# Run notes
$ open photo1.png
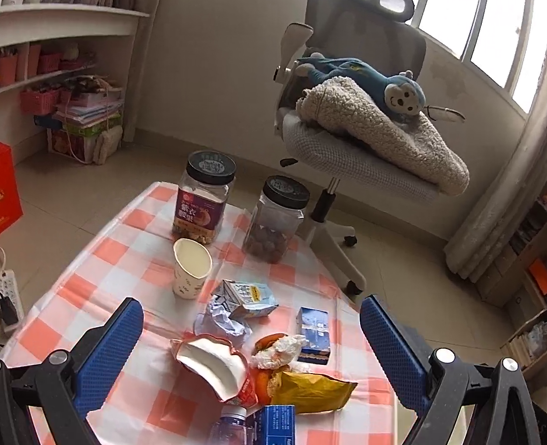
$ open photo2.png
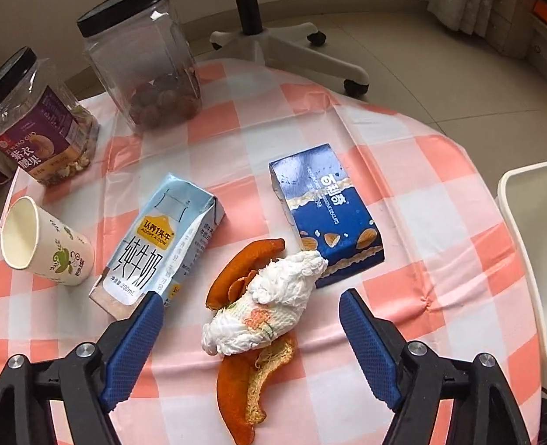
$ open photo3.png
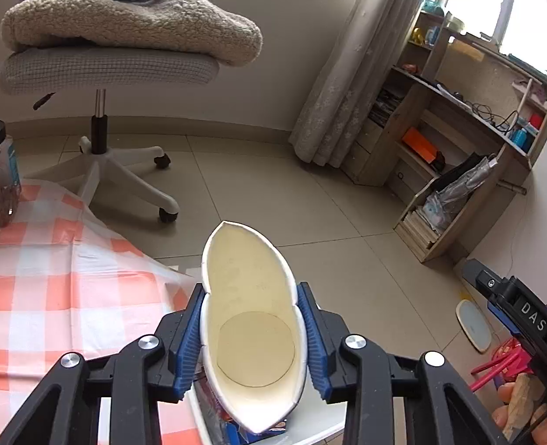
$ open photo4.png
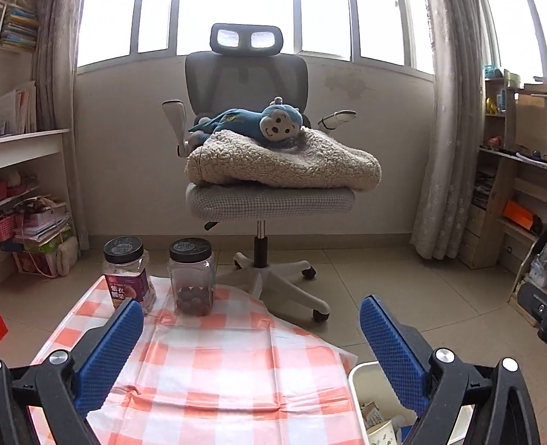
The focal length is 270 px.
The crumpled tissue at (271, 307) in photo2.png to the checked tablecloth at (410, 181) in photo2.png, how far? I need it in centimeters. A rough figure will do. 17
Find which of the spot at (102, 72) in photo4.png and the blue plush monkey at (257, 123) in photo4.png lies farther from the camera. spot at (102, 72) in photo4.png
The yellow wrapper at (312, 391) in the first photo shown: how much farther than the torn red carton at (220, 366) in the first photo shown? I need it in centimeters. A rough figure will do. 5
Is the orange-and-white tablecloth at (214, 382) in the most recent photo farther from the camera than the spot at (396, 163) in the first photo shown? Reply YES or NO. NO
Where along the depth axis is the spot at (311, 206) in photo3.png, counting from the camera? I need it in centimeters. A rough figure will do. 117
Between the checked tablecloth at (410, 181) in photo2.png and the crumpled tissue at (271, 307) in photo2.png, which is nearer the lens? crumpled tissue
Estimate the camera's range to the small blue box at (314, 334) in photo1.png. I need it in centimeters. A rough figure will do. 44
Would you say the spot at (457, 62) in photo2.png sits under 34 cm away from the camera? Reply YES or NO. NO
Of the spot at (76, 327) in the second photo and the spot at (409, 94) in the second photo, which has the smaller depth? spot at (76, 327) in the second photo
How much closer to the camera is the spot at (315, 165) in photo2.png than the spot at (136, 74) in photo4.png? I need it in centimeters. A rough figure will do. 93
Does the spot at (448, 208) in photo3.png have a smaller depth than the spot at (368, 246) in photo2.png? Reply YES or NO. NO
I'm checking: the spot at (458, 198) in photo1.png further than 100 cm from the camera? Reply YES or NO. YES
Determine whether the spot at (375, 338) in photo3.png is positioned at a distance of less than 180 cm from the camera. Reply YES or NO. YES
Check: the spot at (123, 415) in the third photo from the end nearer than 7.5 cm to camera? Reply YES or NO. NO
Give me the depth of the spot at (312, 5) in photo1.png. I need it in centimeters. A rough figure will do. 72
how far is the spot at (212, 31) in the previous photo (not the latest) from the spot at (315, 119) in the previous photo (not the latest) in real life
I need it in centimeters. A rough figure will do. 91
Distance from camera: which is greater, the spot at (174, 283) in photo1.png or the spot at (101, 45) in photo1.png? spot at (101, 45) in photo1.png
